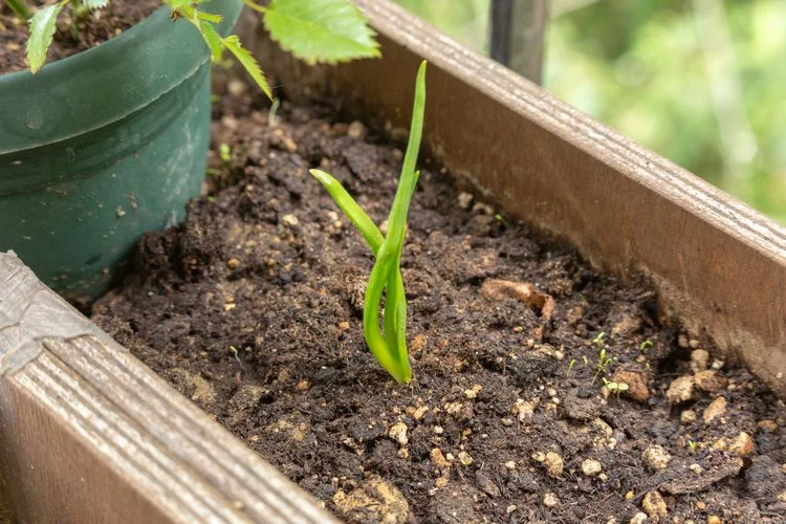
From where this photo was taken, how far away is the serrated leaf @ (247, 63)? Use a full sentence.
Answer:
Measured from the camera, the serrated leaf @ (247, 63) is 63.5 centimeters away.
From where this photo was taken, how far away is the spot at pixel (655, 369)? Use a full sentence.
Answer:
Measured from the camera, the spot at pixel (655, 369) is 76.2 centimeters away.
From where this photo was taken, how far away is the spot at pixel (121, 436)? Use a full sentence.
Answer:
Measured from the camera, the spot at pixel (121, 436) is 62.0 centimeters away.
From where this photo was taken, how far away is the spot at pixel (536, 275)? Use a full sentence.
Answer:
Measured from the camera, the spot at pixel (536, 275) is 80.4 centimeters away.
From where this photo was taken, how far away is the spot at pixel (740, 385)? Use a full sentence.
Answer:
Measured from the camera, the spot at pixel (740, 385) is 74.5 centimeters away.
